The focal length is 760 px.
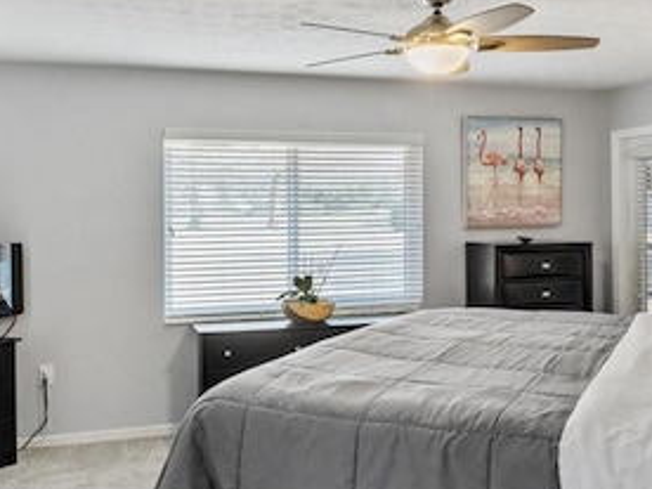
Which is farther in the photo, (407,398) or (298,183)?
(298,183)

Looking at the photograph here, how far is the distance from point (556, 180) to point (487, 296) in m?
1.24

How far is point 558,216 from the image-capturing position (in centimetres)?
615

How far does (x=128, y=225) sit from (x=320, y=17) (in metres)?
2.15

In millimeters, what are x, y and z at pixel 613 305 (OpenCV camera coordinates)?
(2321, 492, 6157)

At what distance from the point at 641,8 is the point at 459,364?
83.1 inches

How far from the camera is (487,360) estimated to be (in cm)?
273

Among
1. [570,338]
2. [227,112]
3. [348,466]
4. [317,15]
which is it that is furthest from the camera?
[227,112]

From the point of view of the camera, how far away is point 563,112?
240 inches

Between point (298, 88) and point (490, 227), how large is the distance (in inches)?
73.6

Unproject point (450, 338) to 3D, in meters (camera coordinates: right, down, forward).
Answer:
(0.51, 0.38, 3.11)

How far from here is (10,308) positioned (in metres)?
4.75

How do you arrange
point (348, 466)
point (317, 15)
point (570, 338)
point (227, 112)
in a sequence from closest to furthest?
point (348, 466) < point (570, 338) < point (317, 15) < point (227, 112)

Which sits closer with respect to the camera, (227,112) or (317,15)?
(317,15)

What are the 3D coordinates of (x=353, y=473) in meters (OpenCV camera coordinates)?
(0.07, 0.61, 2.06)

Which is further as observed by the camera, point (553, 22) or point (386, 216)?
point (386, 216)

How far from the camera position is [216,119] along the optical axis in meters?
5.27

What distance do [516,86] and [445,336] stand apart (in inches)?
133

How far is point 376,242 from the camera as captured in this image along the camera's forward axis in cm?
574

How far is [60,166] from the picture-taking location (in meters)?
4.99

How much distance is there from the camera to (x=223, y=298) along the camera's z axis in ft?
17.6

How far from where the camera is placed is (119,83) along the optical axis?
5.06 m

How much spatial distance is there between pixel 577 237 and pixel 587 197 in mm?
340
